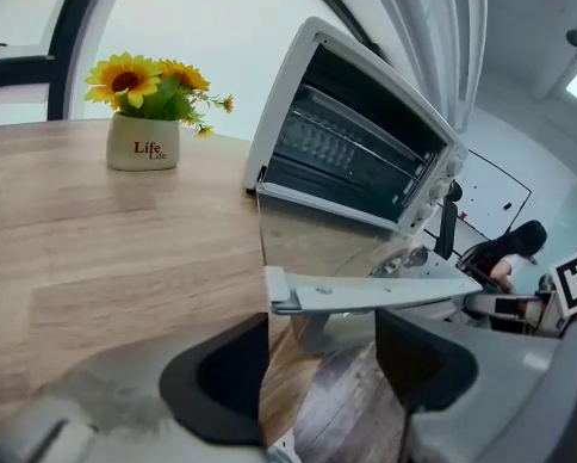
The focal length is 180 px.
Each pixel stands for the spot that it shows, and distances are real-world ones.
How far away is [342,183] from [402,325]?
10.99 inches

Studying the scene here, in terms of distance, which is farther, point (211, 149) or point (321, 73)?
point (211, 149)

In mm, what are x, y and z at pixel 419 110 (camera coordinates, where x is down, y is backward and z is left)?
(-201, -208, -209)

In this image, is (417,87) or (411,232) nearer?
(411,232)

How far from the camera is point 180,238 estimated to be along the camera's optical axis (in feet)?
0.547

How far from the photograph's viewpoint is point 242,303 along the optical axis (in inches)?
5.41

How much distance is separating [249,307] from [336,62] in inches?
11.84

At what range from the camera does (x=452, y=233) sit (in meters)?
1.052

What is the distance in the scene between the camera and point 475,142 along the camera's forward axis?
4.991ft

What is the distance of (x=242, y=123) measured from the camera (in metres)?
0.939

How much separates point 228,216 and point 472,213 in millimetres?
2837

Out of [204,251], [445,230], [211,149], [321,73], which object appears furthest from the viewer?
[445,230]

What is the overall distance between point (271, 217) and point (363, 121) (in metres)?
0.211

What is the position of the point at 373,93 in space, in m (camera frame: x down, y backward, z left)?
(-0.210, -0.206, -0.122)

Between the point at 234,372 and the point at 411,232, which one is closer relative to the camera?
the point at 234,372

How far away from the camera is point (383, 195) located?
0.338m

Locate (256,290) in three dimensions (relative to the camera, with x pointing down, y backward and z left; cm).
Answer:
(5.1, -15.2, 2.8)

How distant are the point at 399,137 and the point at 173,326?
0.392 meters

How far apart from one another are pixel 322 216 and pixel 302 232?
8.5 centimetres

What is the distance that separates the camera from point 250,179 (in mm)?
255

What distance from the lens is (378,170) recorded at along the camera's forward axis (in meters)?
0.299

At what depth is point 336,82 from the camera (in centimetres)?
19.8

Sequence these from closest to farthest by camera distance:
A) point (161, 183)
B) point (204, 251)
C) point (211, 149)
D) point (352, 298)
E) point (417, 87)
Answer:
point (352, 298) → point (204, 251) → point (161, 183) → point (211, 149) → point (417, 87)
